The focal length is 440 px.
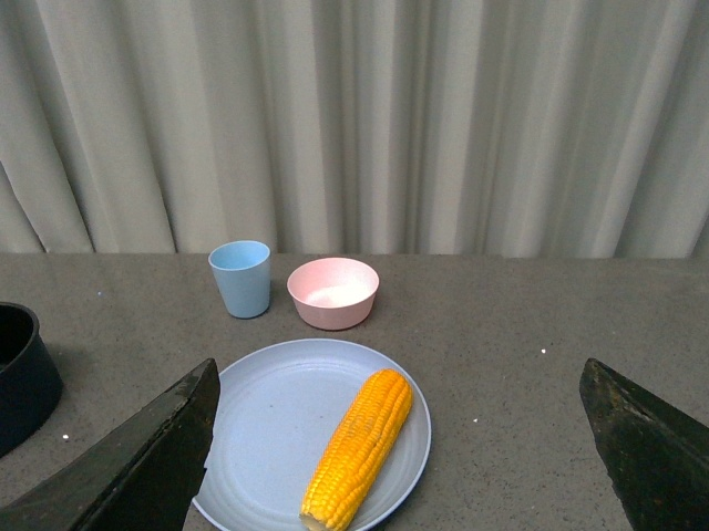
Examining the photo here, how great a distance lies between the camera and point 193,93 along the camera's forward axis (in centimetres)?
60.4

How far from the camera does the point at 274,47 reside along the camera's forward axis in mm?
600

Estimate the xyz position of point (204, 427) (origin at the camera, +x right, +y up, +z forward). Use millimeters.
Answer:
(-31, -32, 90)

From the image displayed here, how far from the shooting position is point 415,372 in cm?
49.5

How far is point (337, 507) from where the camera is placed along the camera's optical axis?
1.047 ft

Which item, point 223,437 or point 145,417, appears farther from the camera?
point 223,437

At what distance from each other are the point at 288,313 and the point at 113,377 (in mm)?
219

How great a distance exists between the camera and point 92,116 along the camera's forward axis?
617 millimetres

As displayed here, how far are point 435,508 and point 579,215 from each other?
1.794ft

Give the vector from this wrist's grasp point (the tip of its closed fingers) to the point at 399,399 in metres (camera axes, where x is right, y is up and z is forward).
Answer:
(0.032, -0.094, 0.298)

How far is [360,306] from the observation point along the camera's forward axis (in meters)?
0.55

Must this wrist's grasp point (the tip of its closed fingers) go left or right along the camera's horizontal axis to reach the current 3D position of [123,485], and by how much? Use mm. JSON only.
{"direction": "left", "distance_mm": 42}

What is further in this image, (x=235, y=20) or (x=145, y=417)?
(x=235, y=20)

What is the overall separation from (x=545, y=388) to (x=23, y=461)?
51.8 centimetres

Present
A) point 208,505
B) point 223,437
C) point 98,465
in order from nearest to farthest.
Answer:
point 98,465 < point 208,505 < point 223,437

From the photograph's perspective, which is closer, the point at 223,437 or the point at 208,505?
the point at 208,505

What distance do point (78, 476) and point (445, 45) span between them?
2.135 ft

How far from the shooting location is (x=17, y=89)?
608mm

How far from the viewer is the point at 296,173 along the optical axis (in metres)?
0.68

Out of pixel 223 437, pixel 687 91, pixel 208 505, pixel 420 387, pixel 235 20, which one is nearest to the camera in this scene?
pixel 208 505

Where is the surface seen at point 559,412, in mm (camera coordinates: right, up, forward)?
(207, -143, 442)

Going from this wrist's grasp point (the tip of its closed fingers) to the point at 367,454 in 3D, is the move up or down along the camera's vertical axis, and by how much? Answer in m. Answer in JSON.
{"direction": "down", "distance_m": 0.124}

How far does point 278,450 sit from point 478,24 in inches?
22.03

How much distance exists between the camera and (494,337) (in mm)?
544

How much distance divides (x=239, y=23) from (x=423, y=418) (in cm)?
53.5

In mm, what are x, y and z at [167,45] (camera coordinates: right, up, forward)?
(-248, 299, 579)

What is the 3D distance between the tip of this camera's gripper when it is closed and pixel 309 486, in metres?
0.28
